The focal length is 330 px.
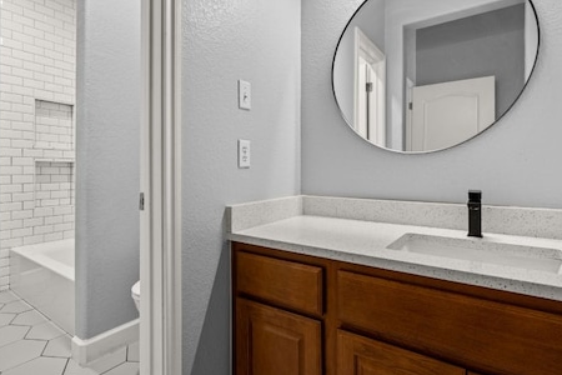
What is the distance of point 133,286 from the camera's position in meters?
2.01

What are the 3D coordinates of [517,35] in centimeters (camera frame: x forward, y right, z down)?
(134, 96, -62)

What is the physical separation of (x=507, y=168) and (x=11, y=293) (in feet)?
12.0

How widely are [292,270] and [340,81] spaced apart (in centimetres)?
105

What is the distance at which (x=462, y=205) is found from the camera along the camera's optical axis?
55.9 inches

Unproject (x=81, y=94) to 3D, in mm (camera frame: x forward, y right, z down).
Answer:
(1745, -1078, -505)

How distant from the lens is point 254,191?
5.00 feet

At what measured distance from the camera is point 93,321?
1.86m

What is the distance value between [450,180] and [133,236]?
1.81 meters

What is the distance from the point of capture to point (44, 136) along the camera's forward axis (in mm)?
3024

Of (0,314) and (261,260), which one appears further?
(0,314)

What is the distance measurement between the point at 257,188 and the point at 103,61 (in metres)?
1.18

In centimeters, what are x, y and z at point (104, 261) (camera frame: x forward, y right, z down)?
(190, -102, 42)

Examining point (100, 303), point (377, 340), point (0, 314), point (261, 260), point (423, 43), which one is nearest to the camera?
point (377, 340)

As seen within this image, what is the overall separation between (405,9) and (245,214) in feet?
4.04

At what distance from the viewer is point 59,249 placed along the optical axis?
288 centimetres

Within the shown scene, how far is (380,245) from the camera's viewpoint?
1150 millimetres

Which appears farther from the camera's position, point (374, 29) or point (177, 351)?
point (374, 29)

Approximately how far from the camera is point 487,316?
863mm

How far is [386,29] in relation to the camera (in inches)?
64.0

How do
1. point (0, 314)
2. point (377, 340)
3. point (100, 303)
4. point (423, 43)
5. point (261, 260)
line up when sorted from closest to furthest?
point (377, 340), point (261, 260), point (423, 43), point (100, 303), point (0, 314)

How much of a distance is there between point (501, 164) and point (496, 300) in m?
0.75
